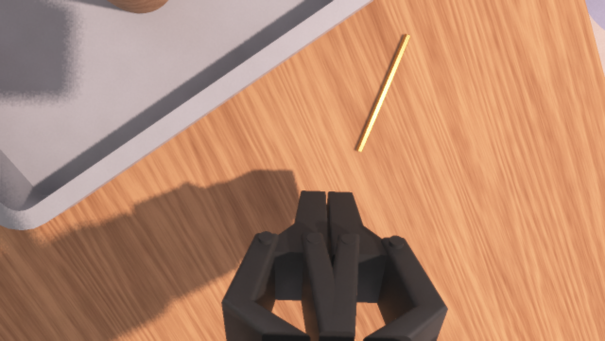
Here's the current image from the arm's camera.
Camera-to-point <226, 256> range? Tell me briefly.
That's 7.1 inches.
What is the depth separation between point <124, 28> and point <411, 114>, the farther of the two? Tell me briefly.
Point <411, 114> is 1.0 inches farther back.
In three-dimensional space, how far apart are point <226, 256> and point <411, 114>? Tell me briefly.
roughly 4.4 inches
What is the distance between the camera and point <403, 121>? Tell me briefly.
Close to 7.0 inches.
